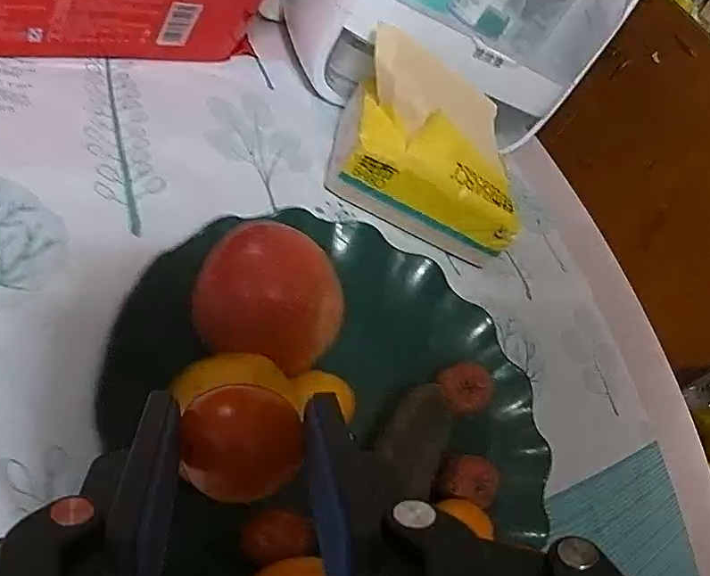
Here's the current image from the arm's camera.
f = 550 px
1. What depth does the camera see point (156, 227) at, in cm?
Approximately 27.6 cm.
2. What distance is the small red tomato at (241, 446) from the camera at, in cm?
It's 11.2 cm away.
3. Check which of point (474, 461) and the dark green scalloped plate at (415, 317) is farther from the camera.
The farther one is the dark green scalloped plate at (415, 317).
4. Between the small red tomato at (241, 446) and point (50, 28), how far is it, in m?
Just about 0.313 m.
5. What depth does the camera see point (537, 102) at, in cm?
46.2 cm from the camera.
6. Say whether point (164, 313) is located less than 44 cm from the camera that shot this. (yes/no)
yes
